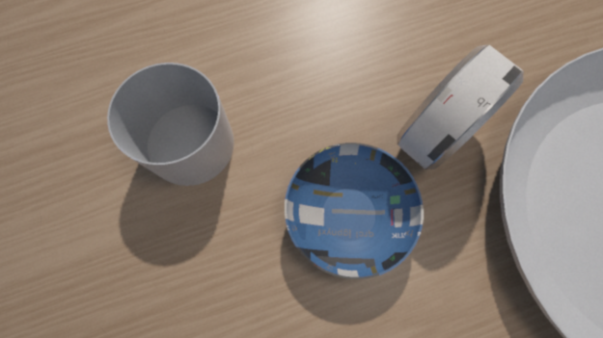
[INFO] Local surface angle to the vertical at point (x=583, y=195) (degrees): 90°
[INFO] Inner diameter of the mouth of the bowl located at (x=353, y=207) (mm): 91 mm
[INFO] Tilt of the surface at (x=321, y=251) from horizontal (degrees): 41°
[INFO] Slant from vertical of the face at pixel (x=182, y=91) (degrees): 2°
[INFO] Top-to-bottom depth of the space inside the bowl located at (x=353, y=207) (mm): 27 mm
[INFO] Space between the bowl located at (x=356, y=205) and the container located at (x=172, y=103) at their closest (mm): 54 mm
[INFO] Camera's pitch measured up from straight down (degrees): 17°
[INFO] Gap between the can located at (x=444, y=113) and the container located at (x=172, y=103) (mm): 119 mm
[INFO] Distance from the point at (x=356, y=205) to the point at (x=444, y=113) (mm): 93 mm
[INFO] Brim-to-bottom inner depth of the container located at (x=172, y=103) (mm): 55 mm
